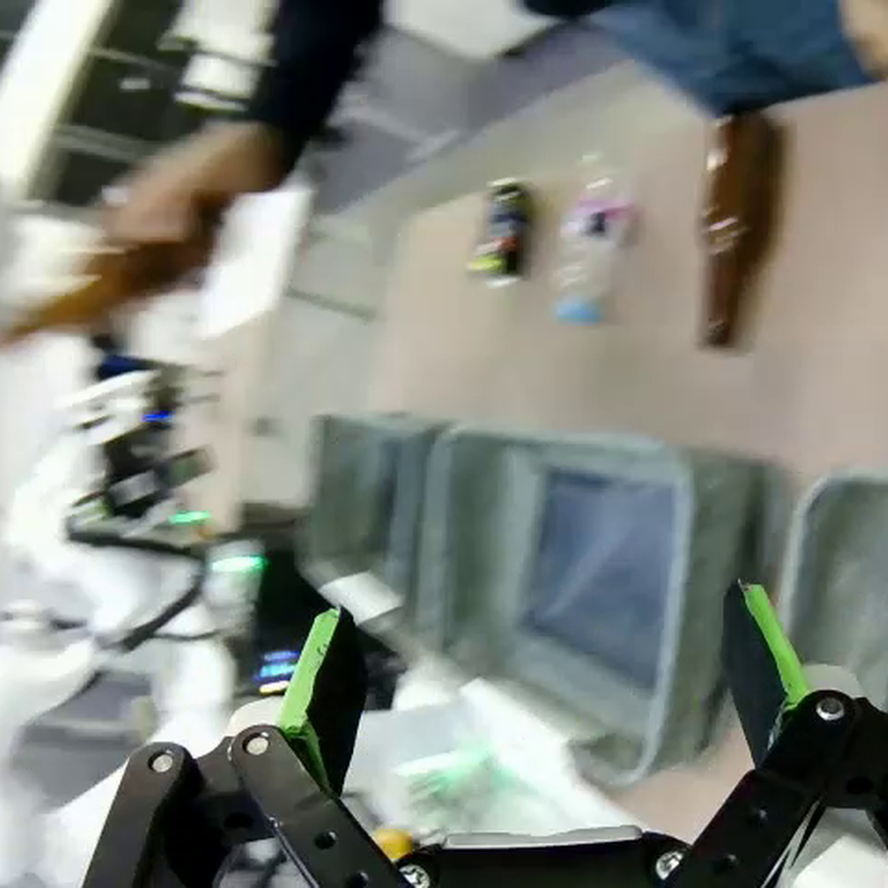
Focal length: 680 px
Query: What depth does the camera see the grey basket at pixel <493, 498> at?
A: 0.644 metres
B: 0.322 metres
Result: A: 0.644 metres
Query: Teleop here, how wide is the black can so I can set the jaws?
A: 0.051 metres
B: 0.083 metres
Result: A: 0.051 metres
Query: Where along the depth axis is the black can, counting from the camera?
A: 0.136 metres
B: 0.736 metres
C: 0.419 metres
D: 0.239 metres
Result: B: 0.736 metres
